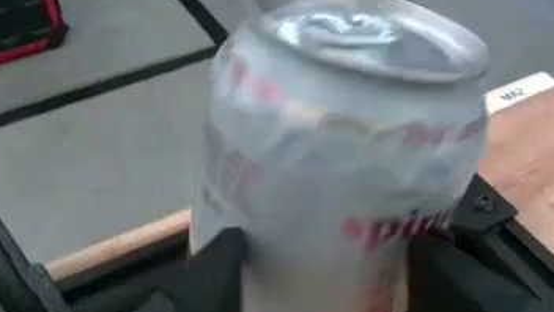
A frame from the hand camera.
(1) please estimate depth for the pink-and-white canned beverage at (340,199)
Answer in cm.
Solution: Looks like 9.6cm.
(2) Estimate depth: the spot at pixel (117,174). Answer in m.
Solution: Maybe 1.364m.
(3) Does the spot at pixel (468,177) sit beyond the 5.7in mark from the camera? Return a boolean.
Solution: false
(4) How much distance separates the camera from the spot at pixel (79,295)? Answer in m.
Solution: It's 0.185m away.
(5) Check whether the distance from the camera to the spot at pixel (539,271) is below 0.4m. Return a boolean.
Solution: true
